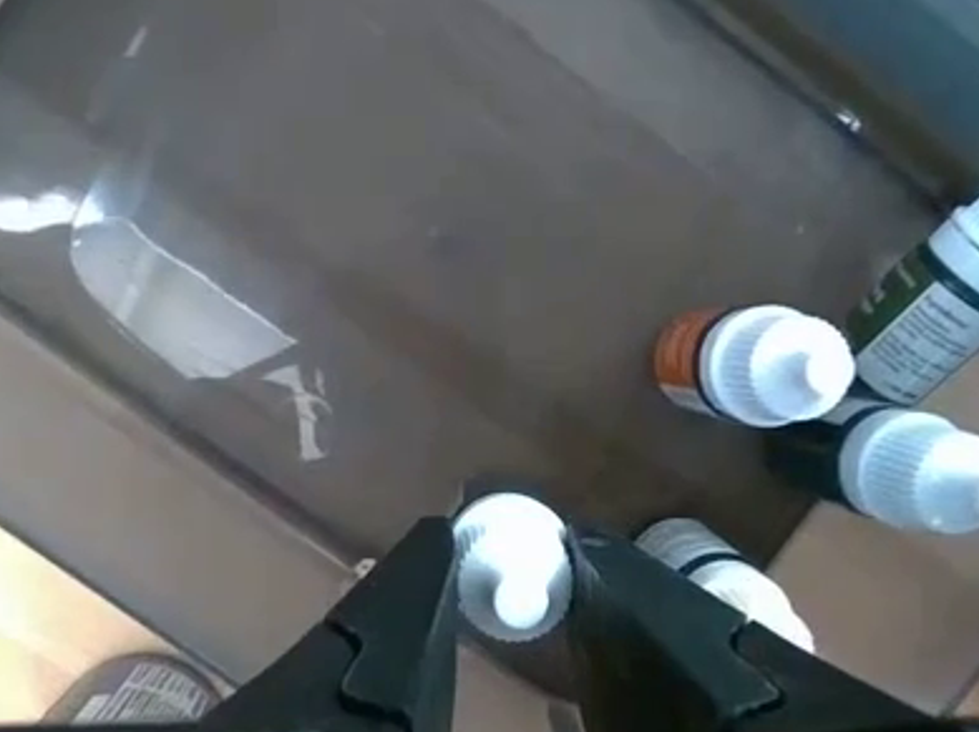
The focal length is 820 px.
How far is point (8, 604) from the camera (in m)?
0.153
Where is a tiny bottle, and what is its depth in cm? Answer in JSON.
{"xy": [753, 366], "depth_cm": 11.1}
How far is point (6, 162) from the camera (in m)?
0.147
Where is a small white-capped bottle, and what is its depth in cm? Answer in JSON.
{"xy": [680, 542], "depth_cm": 14.1}
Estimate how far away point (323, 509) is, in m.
0.154
